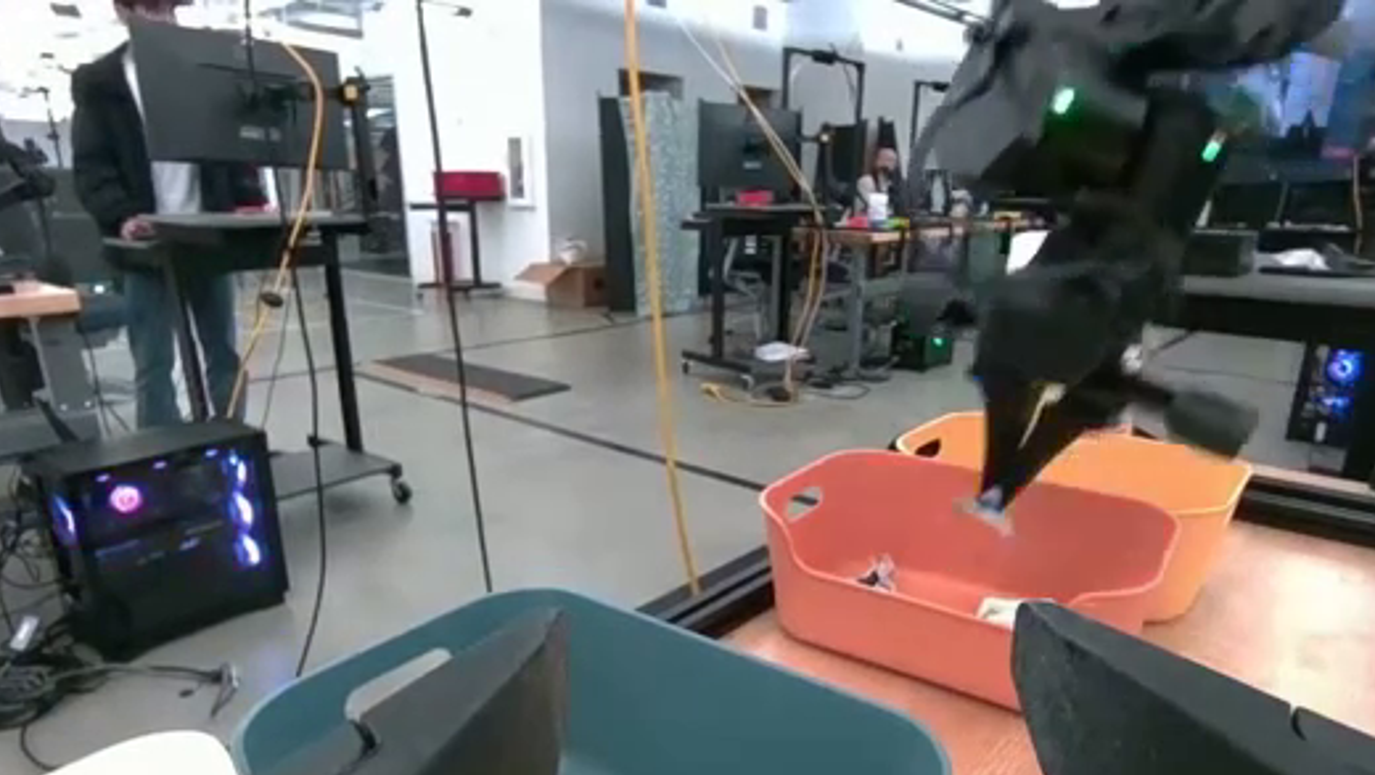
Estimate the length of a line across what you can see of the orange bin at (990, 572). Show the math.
Actual size ≈ 19.5 cm
Opposite edges: (767, 542), (1143, 618)
Size in the image = √((1143 - 767)² + (618 - 542)²) = 384 px
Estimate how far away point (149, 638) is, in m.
1.820
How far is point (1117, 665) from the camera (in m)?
0.084
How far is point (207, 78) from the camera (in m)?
1.763
